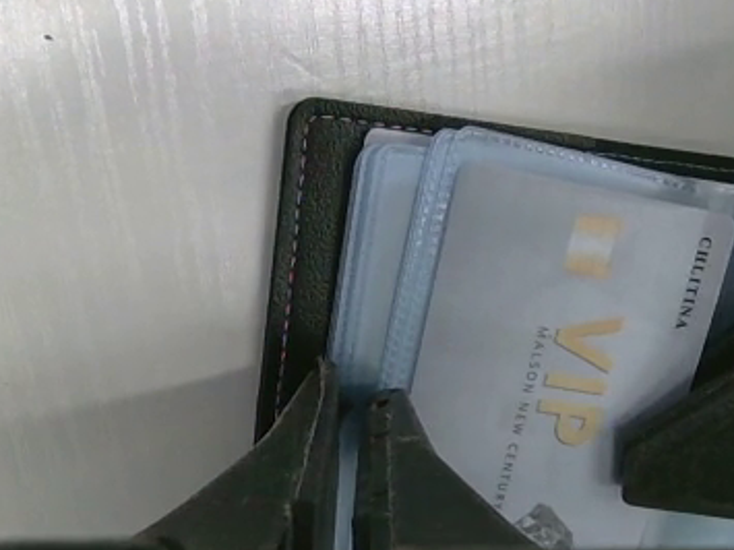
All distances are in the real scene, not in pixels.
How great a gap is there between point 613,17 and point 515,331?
0.067 metres

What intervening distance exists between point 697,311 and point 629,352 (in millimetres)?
16

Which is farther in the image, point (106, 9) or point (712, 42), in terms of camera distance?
point (712, 42)

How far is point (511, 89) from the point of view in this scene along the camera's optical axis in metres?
0.158

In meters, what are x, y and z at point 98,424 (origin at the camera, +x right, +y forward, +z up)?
(-0.048, 0.145, -0.027)

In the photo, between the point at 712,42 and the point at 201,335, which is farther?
the point at 712,42

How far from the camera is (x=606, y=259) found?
0.151 metres

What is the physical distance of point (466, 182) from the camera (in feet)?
0.478

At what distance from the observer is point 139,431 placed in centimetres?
14.8

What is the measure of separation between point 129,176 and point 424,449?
7.1 centimetres

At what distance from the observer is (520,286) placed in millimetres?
150

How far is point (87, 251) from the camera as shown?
5.48 inches

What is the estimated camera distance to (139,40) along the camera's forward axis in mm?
136

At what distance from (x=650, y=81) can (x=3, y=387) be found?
138mm

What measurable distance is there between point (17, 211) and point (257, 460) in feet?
0.209

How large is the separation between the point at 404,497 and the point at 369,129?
77mm

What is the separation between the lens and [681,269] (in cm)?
15.2

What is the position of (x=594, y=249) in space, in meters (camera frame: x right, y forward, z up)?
(0.043, 0.150, 0.005)

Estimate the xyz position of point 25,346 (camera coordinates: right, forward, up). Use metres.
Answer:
(-0.058, 0.139, -0.012)

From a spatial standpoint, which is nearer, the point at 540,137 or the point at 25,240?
the point at 25,240

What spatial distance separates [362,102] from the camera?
0.149 metres
